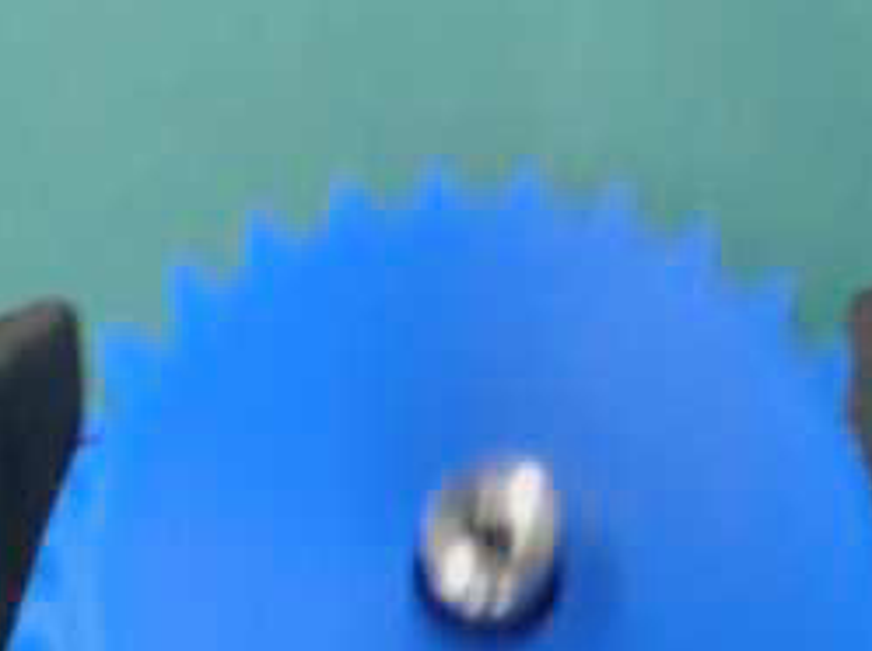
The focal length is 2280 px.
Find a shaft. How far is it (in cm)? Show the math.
Pixel: (492, 537)
Endpoints: (418, 547), (555, 547)
Span in the image = 555 - 418 = 137 px
Real span ≈ 1.1 cm
Depth = focal length · real span / span in the image = 2280 · 1.1 / 137 = 18.3 cm
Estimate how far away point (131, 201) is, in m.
0.23
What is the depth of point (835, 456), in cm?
18.8
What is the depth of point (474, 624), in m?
0.18
